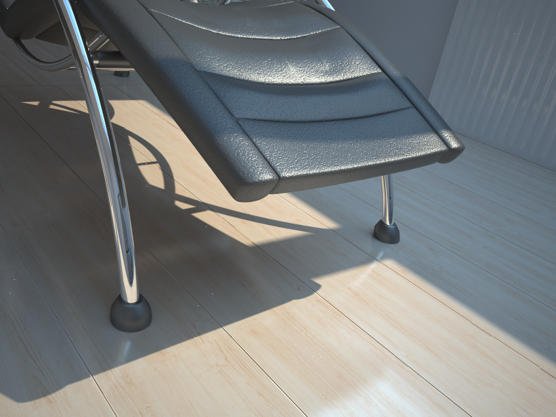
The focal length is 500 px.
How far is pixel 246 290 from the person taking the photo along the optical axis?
1079 millimetres

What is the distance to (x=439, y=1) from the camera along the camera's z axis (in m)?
2.72

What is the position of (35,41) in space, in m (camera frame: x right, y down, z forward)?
(-1.39, -0.96, 2.88)

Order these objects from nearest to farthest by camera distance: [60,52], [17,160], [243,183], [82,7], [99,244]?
1. [243,183]
2. [82,7]
3. [99,244]
4. [17,160]
5. [60,52]

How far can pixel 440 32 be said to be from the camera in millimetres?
2741

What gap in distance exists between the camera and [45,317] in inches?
35.4

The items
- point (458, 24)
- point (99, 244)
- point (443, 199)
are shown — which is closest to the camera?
point (99, 244)

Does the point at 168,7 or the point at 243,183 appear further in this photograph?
the point at 168,7

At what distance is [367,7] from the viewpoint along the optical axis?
3073 mm

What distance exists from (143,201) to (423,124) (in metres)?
0.74

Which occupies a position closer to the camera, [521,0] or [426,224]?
[426,224]

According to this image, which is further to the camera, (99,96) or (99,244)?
(99,244)

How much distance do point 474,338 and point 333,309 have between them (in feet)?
0.99

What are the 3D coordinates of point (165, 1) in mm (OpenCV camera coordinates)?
(-225, -412, 1002)

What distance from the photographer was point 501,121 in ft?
8.04

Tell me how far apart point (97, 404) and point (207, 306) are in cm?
30

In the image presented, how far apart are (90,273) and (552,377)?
0.95 metres

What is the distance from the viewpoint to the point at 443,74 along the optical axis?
264cm

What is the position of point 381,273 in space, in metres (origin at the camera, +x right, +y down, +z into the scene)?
(0.25, 0.16, 1.24)

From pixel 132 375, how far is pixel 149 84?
0.48 metres

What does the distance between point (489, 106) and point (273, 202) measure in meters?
1.52

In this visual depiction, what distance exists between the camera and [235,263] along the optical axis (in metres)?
1.17

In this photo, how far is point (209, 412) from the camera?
78 cm
